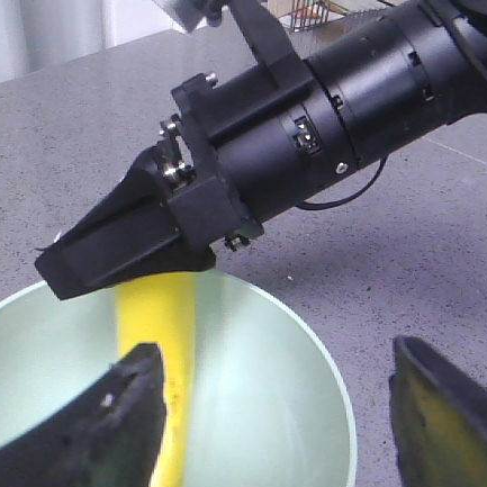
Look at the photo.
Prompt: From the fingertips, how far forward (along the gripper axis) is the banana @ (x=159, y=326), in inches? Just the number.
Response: 6.3

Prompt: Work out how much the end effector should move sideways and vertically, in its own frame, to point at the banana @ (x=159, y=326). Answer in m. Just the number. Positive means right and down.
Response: (-0.059, 0.068)

